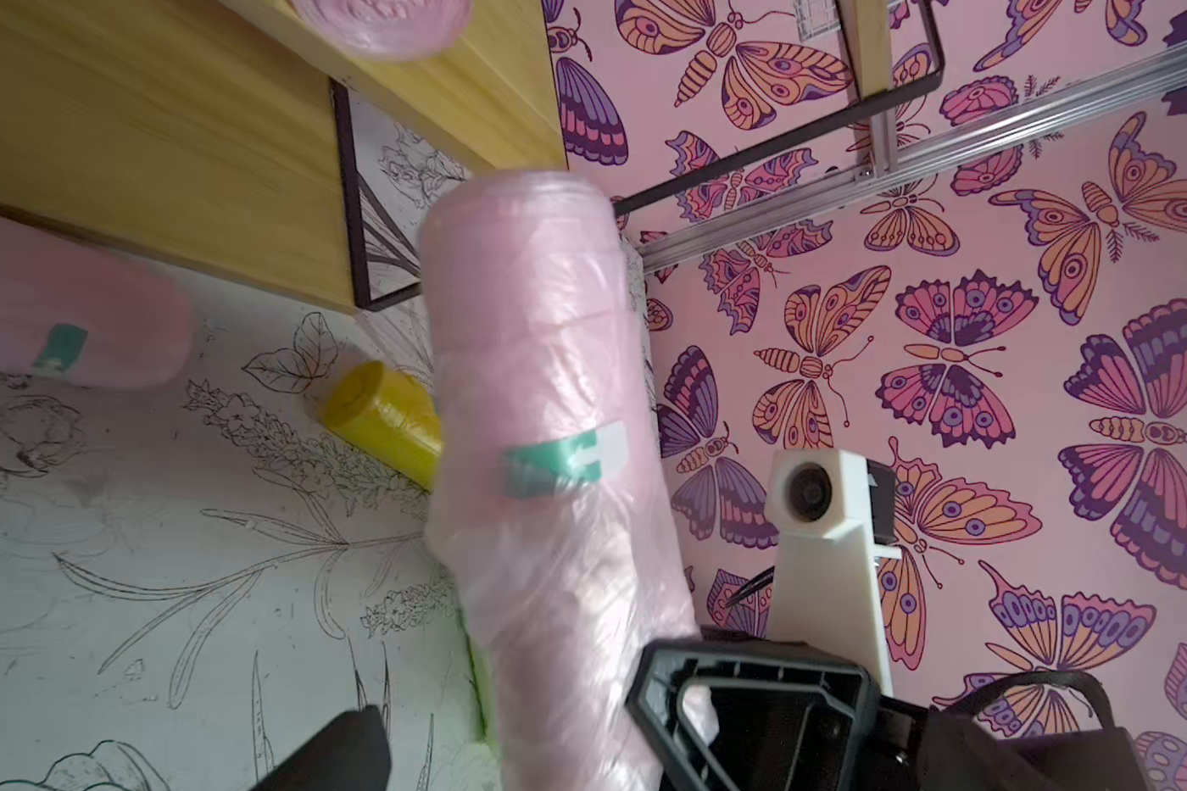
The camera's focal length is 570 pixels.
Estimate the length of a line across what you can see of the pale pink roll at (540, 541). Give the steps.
Real span: about 5.3 cm
Endpoints: (443, 559), (671, 519)
Span in pixels = sqrt((671 - 443)^2 + (559 - 519)^2) = 231 px
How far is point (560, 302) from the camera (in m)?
0.117
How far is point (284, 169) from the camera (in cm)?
34.9
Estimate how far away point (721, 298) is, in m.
0.959
